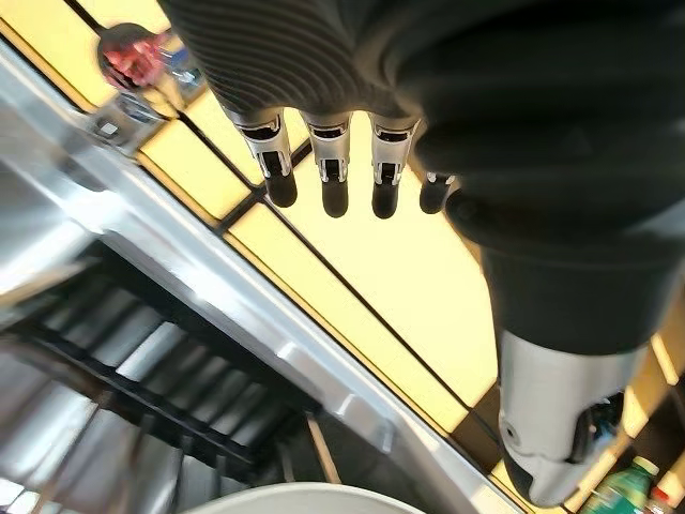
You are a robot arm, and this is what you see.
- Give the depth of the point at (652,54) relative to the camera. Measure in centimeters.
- roughly 4.2 cm
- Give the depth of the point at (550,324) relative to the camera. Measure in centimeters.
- roughly 6.4 cm
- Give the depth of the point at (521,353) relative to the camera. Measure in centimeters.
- roughly 7.3 cm
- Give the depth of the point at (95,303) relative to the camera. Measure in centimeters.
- roughly 15.2 cm
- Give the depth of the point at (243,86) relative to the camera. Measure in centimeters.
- roughly 7.9 cm
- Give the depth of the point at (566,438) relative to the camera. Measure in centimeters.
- roughly 8.0 cm
